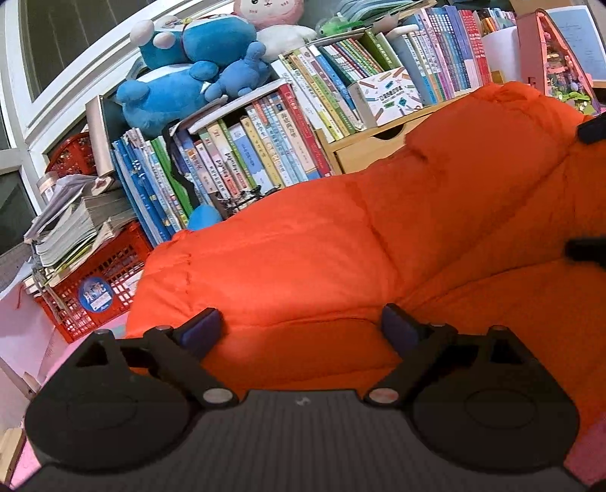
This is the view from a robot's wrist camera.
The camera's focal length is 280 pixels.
In camera coordinates, the spot at <487, 201> has a depth of 13.3 centimeters.
From the camera's viewpoint, the closer of the spot at <399, 251> and the spot at <267, 95> is the spot at <399, 251>.
The estimated depth of the spot at <163, 90> from the camera is 40.4 centimeters.
The spot at <116, 156> is at a depth of 40.8 centimeters.
Comparing the spot at <91, 194> with the spot at <276, 66>, the object at greater depth is the spot at <276, 66>.
The Euclidean distance from the spot at <91, 194> to the spot at <399, 251> measures 51.7 centimeters.
The real-world distance between the spot at <163, 90> and the spot at <487, 201> is approximately 50.9 centimeters.
